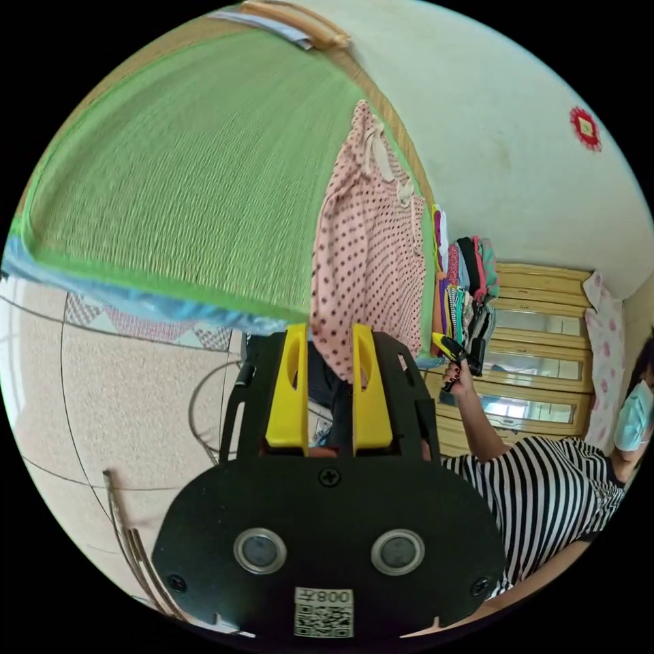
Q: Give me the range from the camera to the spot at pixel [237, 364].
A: 75.3 cm.
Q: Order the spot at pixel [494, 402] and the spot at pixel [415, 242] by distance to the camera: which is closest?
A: The spot at pixel [415, 242].
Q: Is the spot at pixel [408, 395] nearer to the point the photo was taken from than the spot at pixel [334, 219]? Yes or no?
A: Yes.
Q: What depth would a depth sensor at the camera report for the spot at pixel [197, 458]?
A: 62.9 cm.
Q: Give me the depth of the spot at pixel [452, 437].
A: 132.4 cm.
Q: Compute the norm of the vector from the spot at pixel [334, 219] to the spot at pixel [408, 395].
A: 22.5 cm.
